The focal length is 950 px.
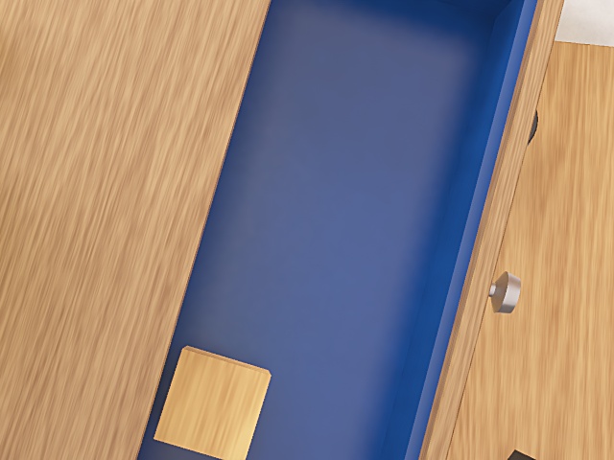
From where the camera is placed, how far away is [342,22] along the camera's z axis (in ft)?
2.173

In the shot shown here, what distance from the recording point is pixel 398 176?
65.6 centimetres

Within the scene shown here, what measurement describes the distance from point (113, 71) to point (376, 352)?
25.7 centimetres

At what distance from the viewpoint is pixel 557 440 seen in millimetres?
1031

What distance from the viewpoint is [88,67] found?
0.529 m

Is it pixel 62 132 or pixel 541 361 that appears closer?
pixel 62 132

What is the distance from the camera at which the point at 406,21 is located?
666 mm

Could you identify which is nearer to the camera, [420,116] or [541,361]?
[420,116]

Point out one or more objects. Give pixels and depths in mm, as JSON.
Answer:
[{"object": "block", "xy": [213, 404], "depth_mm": 577}]

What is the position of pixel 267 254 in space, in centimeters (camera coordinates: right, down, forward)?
(-2.7, 1.7, 64.4)

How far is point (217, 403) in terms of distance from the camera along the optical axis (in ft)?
1.894

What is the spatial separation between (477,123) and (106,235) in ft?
0.848

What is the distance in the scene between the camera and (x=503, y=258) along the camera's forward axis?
3.428ft

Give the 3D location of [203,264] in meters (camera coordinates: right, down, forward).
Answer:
(-0.069, 0.024, 0.640)

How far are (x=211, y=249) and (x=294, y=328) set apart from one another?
7.7 cm

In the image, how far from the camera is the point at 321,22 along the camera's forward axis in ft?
2.170

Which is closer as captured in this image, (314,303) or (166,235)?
(166,235)
